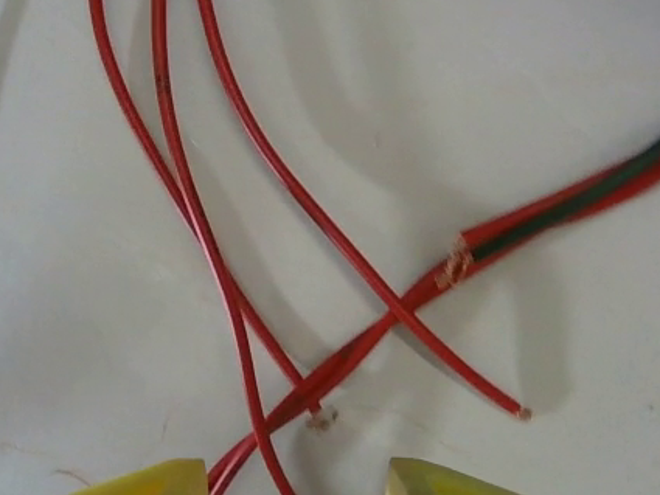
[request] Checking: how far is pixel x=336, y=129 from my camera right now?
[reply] 14.0 cm
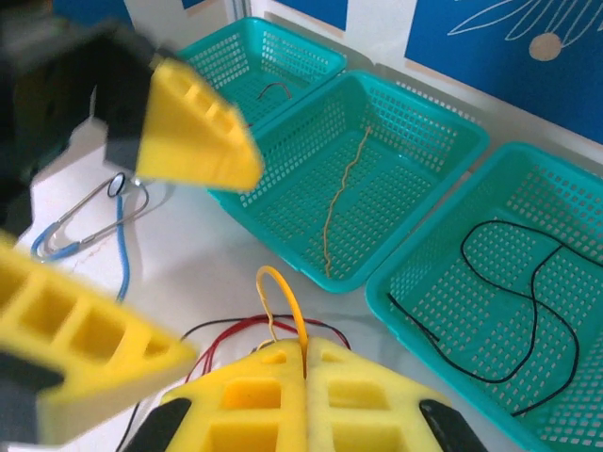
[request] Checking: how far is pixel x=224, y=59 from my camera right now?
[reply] 73.9 cm
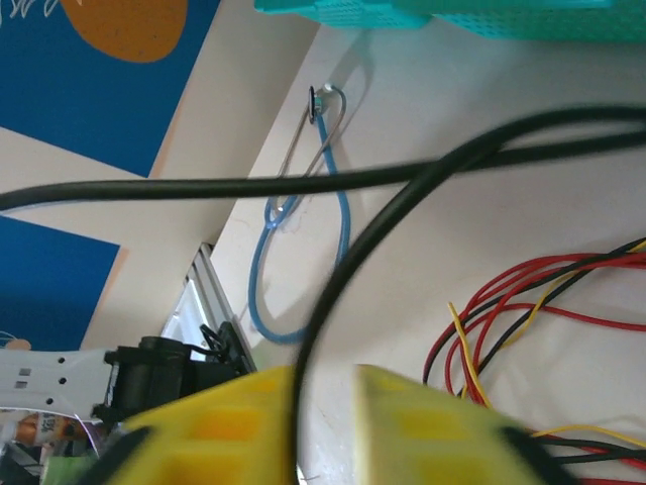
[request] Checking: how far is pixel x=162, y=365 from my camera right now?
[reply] 38.4 cm
